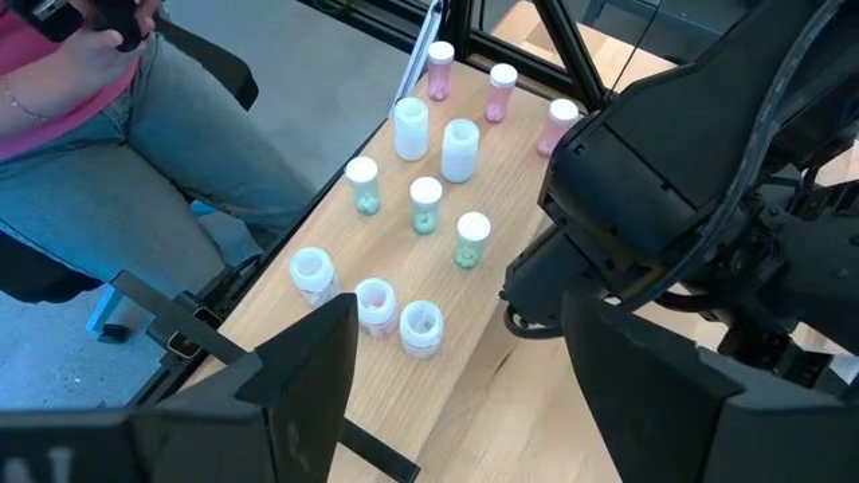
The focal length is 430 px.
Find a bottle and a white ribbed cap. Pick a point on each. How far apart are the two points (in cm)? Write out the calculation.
Bottle: at (559, 106), depth ≈ 41.4 cm
White ribbed cap: at (312, 267), depth ≈ 34.5 cm
Offset in the image plane ≈ 26.6 cm
Depth offset = 41.4 − 34.5 = 6.9 cm
Straight-line distance = √(offset in the image plane² + depth offset²) = √(26.6² + 6.9²) = 27.5 cm
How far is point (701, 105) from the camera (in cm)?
16.5
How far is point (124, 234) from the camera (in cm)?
60.3
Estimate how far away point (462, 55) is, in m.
0.576
